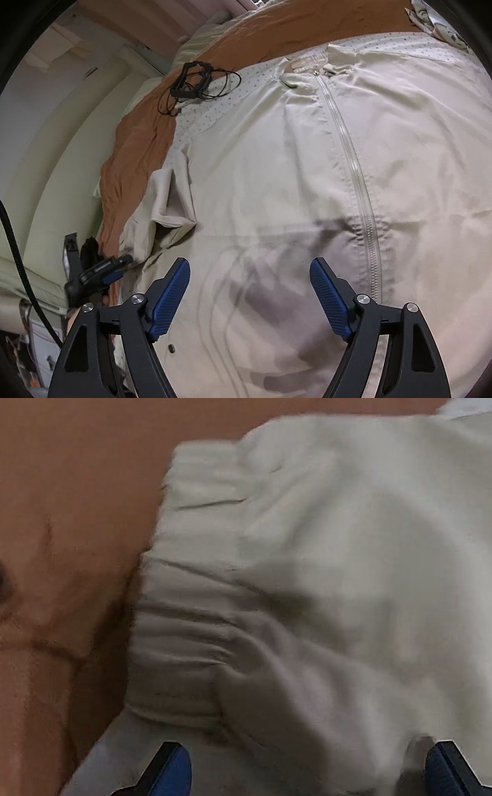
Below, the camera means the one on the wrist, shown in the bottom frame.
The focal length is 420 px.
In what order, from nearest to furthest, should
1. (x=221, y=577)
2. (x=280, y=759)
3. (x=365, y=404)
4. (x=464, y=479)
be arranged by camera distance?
(x=280, y=759) → (x=221, y=577) → (x=464, y=479) → (x=365, y=404)

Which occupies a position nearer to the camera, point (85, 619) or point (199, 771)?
point (199, 771)

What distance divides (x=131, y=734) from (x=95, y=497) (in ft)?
0.359

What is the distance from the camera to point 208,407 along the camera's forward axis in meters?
0.216

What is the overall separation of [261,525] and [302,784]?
8.8 centimetres

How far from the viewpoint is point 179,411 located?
0.214m

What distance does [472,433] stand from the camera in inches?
6.71

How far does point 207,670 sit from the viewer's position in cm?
12.7

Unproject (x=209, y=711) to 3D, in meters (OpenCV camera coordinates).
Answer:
(-0.012, 0.035, 0.127)

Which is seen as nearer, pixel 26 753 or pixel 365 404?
pixel 26 753

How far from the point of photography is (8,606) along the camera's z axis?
149mm

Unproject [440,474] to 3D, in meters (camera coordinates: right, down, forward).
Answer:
(0.082, -0.055, 0.161)

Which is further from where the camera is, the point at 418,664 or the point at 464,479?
the point at 464,479

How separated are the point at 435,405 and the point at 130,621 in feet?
0.719

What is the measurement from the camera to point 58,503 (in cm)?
17.9

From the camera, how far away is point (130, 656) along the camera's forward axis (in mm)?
129

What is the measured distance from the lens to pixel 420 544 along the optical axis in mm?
137

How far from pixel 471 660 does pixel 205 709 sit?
84 millimetres

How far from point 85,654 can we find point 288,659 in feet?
0.241

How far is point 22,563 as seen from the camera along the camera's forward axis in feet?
0.525

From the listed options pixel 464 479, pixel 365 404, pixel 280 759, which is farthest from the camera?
pixel 365 404

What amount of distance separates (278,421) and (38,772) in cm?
16.8

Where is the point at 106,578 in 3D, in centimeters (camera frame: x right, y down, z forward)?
(-5.4, -0.8, 15.7)
